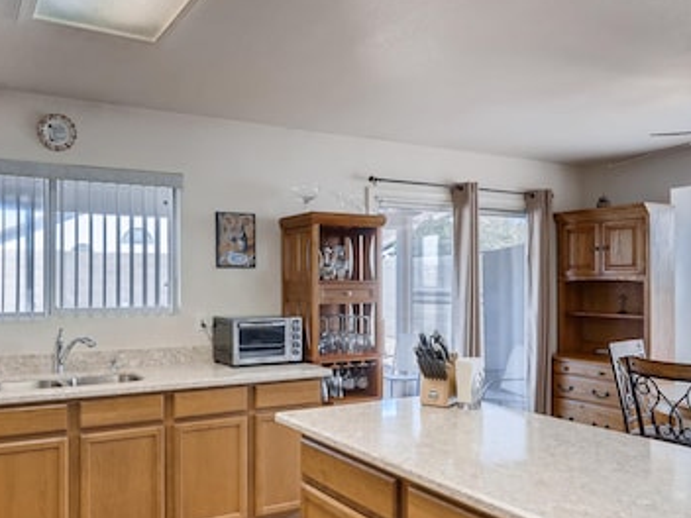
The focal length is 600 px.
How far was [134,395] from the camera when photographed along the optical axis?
300cm

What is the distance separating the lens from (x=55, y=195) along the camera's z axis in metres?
3.41

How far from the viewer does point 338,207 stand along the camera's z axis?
455 centimetres

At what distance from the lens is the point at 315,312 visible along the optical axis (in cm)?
393

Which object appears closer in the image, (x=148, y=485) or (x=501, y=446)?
(x=501, y=446)

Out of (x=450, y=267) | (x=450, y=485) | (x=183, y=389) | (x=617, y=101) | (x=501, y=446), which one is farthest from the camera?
(x=450, y=267)

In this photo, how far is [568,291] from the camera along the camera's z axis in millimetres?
5841

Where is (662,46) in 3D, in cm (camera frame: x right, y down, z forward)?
(143, -97, 295)

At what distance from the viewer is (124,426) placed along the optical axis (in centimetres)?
297

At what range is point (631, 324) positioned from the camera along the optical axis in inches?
216

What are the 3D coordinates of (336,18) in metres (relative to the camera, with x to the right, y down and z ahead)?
(-0.05, -0.98, 2.53)

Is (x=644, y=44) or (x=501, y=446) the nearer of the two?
(x=501, y=446)

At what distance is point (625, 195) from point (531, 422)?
401 cm

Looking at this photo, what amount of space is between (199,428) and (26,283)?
1303 millimetres

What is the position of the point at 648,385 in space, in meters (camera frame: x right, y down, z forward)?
(1.68, 0.71, 3.54)

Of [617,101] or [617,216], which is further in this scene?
[617,216]

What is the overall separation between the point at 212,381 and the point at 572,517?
7.38 feet

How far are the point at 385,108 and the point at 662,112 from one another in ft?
5.82

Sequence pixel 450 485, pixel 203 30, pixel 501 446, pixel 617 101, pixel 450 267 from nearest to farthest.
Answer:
1. pixel 450 485
2. pixel 501 446
3. pixel 203 30
4. pixel 617 101
5. pixel 450 267

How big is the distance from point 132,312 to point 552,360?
3.68 metres

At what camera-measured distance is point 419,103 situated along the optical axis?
3.81 m

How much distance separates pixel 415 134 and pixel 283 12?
91.4 inches

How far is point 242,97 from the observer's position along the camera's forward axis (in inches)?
140
